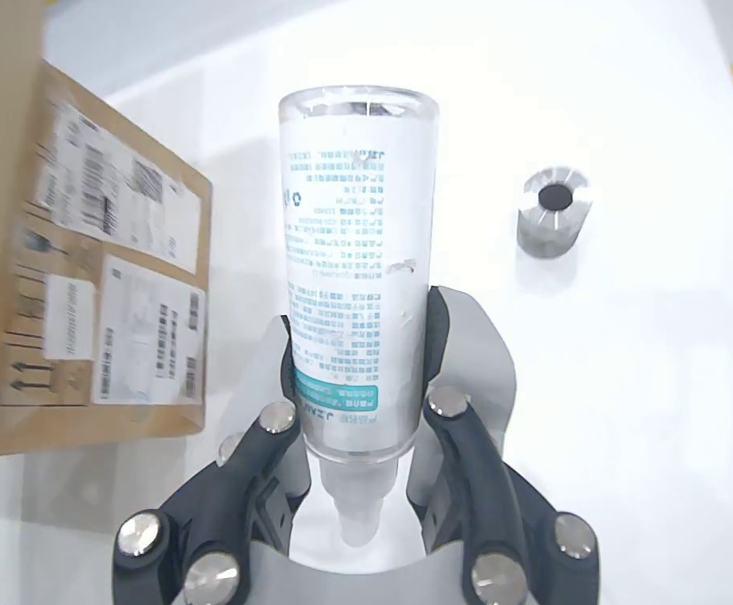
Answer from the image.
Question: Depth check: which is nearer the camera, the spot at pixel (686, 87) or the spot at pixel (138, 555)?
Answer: spot at pixel (138, 555)

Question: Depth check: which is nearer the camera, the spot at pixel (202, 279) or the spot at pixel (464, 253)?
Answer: spot at pixel (464, 253)

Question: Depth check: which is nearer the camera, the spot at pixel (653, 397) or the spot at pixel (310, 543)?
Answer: spot at pixel (653, 397)

